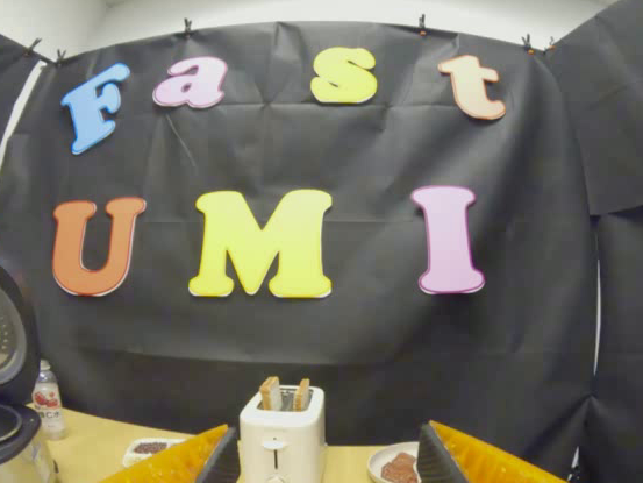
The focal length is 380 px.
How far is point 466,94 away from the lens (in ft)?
3.30

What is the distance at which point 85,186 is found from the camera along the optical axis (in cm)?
88.9

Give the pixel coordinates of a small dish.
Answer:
(151,449)

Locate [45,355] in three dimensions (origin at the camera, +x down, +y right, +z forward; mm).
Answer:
(317, -748, 755)

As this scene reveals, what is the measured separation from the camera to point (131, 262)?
0.88 meters

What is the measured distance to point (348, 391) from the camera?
2.665ft

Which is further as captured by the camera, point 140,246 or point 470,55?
point 470,55

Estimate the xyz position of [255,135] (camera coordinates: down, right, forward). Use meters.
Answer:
(-0.343, -0.185, 1.005)

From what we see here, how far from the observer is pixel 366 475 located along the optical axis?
0.54m

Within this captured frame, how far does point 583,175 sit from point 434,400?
851mm

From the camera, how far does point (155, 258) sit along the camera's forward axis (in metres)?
0.90

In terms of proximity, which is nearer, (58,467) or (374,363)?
(58,467)

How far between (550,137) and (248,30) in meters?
1.05

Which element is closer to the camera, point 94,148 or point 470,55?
point 94,148

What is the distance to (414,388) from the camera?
804mm

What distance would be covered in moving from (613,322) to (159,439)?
1139mm

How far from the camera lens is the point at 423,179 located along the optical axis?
0.94 meters

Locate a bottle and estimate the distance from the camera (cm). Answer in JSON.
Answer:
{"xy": [47, 400], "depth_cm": 52.9}

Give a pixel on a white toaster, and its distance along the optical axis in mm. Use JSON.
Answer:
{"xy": [281, 441], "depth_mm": 471}

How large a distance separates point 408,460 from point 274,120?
3.303 feet
